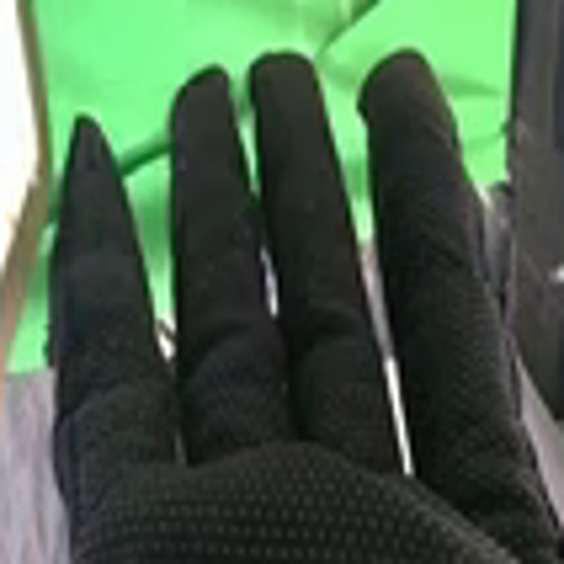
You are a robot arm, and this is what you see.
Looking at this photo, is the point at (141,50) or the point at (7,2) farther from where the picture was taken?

The point at (141,50)

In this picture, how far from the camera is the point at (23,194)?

0.46 m

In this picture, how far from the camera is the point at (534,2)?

2.14 m

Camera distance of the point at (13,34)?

0.46 m

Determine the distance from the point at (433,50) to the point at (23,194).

1.05 m

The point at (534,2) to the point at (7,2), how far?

2.07 m

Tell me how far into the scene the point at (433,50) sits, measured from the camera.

1.33 m

